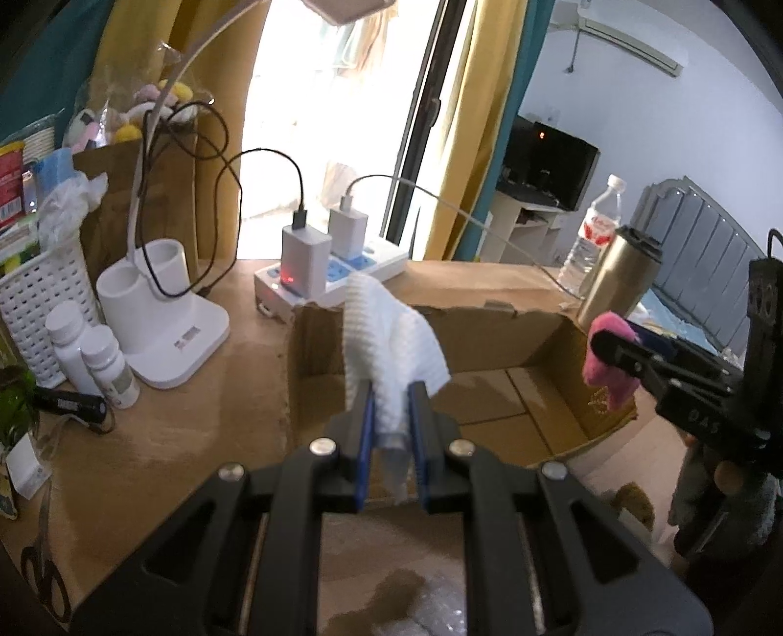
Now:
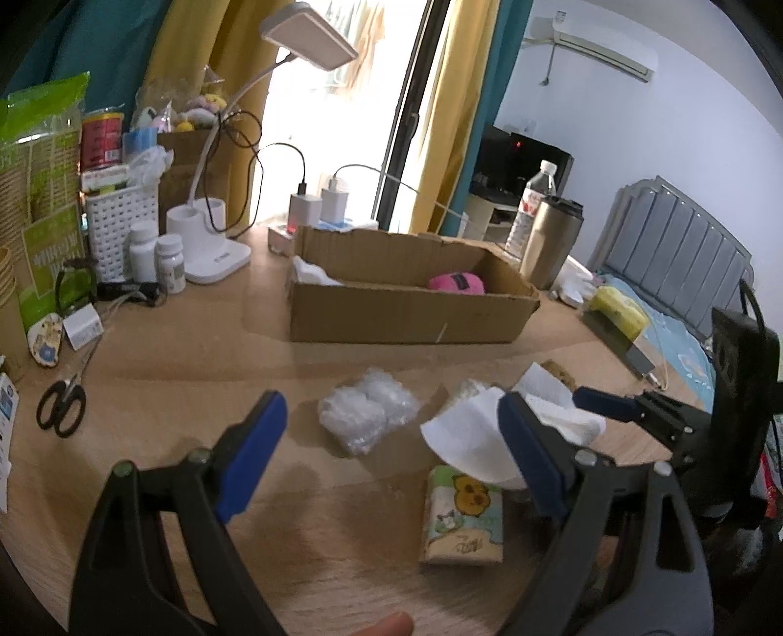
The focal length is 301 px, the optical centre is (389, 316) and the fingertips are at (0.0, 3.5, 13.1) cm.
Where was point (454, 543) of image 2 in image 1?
out of view
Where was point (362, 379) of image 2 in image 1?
[420, 602]
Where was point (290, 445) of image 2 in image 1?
out of view
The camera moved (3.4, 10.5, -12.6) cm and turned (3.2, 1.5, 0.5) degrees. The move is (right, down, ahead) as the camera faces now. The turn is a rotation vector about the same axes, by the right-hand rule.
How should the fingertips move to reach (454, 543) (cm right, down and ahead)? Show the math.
In image 1: out of view, so can't triangulate
Depth by eye ≈ 12.7 cm
Right of the camera ≈ 3.5 cm
Down from the camera ≈ 12.4 cm
From the fingertips = (right, down, depth) − fingertips = (3.5, 12.4, 12.7) − (0.0, 3.5, 13.1) = (3.5, 8.9, -0.4) cm
Between the fingers? no
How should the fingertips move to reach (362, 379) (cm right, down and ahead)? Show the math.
In image 1: (420, 602)
Lens distortion: too large to triangulate
Depth by eye ≈ 21.2 cm
Right of the camera = (x − centre x) × depth ÷ focal length = (362 − 389) × 21.2 ÷ 301 = -1.9 cm
Down from the camera = (y − centre y) × depth ÷ focal length = (379 − 316) × 21.2 ÷ 301 = 4.4 cm
From the fingertips = (right, down, depth) − fingertips = (-1.9, 4.4, 21.2) − (0.0, 3.5, 13.1) = (-1.9, 0.9, 8.1) cm
Between the fingers? no
